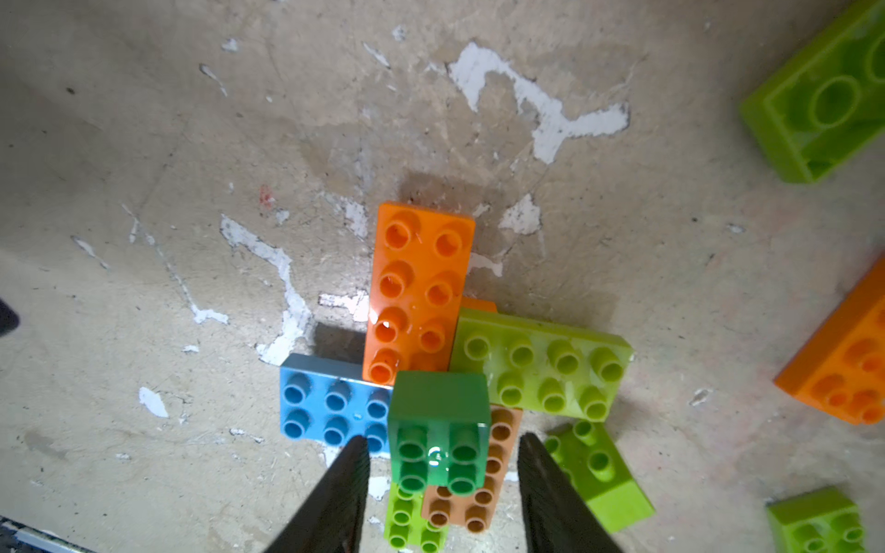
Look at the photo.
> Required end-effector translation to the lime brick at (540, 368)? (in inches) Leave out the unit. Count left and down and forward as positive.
[-1.4, -0.4, +1.0]
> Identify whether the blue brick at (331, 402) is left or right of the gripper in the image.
left
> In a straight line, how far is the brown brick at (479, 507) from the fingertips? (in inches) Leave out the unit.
2.5
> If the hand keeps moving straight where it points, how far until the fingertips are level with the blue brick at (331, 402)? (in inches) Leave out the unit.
1.0
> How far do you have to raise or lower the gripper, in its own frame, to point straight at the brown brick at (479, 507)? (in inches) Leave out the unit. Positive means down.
+2.3
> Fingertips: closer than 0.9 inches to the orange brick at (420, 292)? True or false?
False.
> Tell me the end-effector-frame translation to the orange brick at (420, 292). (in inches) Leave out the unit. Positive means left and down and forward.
[+0.3, -1.4, +1.2]
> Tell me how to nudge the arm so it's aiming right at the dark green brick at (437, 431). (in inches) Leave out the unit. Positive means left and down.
[+0.1, -0.2]
